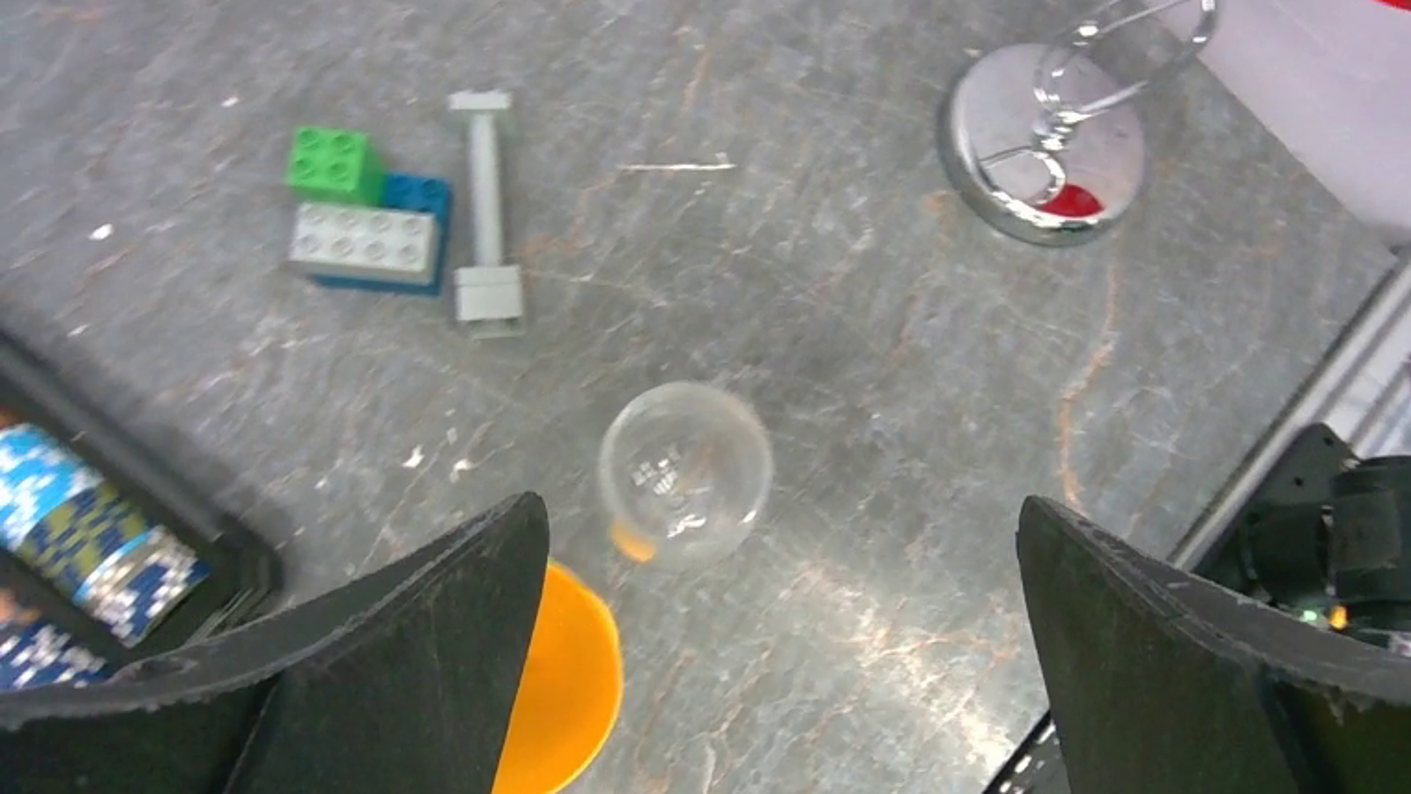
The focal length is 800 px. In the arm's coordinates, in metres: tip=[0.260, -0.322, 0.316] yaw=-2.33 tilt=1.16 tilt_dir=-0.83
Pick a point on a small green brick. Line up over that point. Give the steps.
Small green brick: pixel (335, 165)
Going straight down, the gripper lands at: (694, 600)
Offset right in the picture ≈ -0.188 m
Offset up in the picture ≈ 0.206 m
Picture right, in the arm's axes = (cos(yaw), sin(yaw)) = (cos(-2.33), sin(-2.33)) = (-0.688, -0.725)
Picture up, in the arm's axes = (-sin(yaw), cos(yaw)) = (0.725, -0.688)
Move = offset right · picture right + offset up · picture up = -0.188 · (-0.688, -0.725) + 0.206 · (0.725, -0.688) = (0.279, -0.005) m
New position = tip + move = (0.260, -0.322) + (0.279, -0.005) = (0.539, -0.327) m
Length of the move = √(0.279² + (-0.005)²) = 0.279 m
Lined up before moving (within 0.02 m)? 0.279 ≥ 0.02, so no
